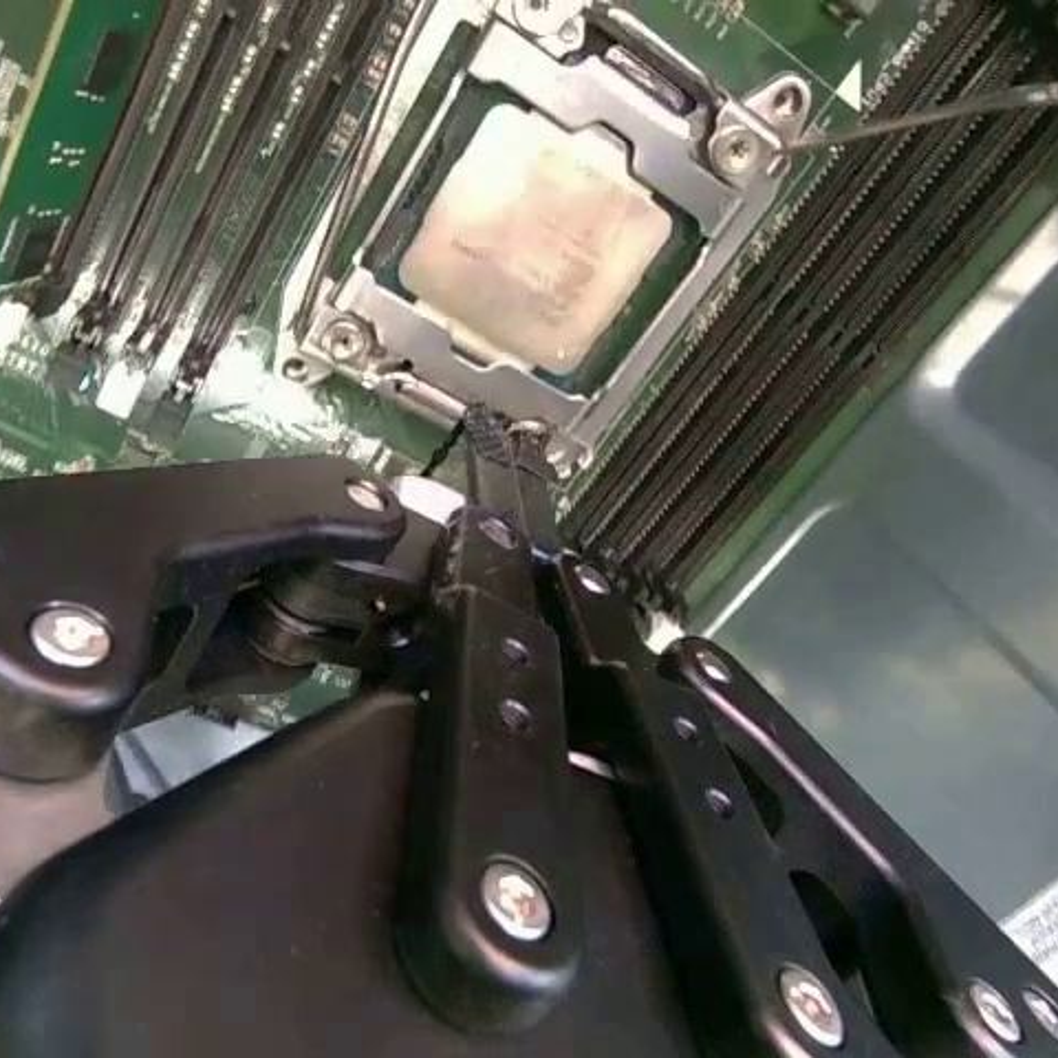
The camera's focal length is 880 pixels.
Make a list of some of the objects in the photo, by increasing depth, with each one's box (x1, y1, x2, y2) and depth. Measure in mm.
black memory slot: [104, 9, 245, 306], 153 mm
black memory slot: [139, 0, 300, 342], 160 mm
black memory slot: [571, 7, 1003, 544], 160 mm
black memory slot: [53, 0, 190, 284], 163 mm
black memory slot: [93, 9, 236, 304], 165 mm
metal CPU socket frame: [278, 4, 809, 472], 166 mm
black memory slot: [181, 0, 392, 384], 166 mm
black memory slot: [615, 46, 1027, 560], 186 mm
black memory slot: [633, 117, 1036, 566], 189 mm

